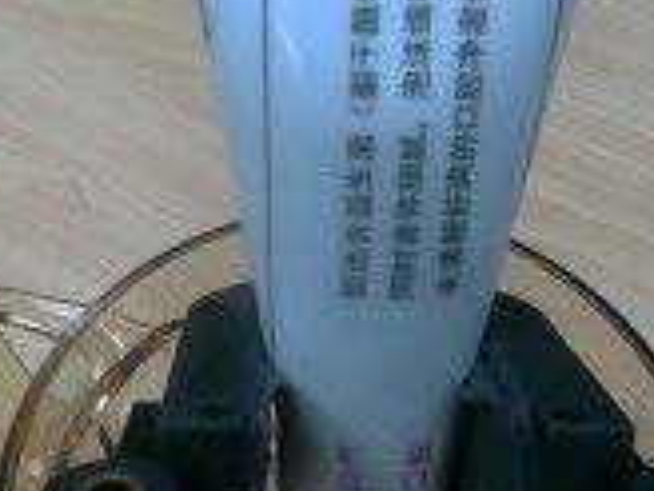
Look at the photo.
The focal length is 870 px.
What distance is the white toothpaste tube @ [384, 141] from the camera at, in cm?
I'd estimate 7.0 cm.
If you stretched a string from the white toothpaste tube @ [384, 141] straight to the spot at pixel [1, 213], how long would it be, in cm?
It's about 20.8 cm.
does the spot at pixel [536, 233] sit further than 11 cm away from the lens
yes
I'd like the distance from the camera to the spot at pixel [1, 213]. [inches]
About 9.9 in.
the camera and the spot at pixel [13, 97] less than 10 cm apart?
no
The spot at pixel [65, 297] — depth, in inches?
Close to 9.2 in.
